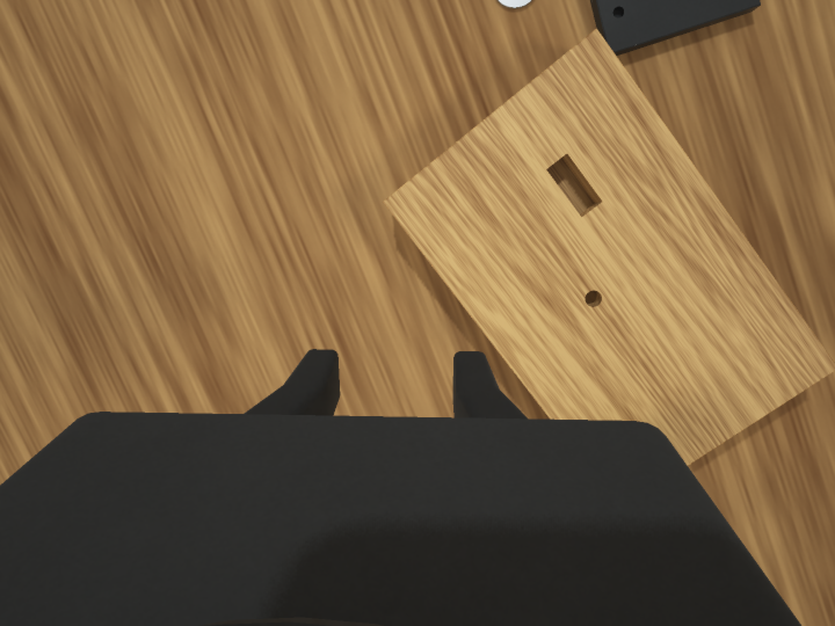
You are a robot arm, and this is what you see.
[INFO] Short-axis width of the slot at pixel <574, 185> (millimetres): 11
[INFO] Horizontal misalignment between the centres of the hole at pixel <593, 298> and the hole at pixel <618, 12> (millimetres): 122
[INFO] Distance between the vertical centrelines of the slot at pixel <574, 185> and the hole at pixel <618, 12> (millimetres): 77
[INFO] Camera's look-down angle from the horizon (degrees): 80
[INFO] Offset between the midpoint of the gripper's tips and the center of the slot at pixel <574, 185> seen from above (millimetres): 88
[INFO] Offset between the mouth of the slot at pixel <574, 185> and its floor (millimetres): 13
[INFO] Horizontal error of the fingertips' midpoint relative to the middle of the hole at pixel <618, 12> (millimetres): 159
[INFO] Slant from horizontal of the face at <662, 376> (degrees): 0
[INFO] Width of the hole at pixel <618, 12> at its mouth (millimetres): 5
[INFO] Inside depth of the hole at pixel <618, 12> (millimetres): 4
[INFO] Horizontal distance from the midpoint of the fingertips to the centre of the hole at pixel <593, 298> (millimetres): 76
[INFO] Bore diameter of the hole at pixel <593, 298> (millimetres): 7
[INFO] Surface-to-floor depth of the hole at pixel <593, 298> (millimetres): 9
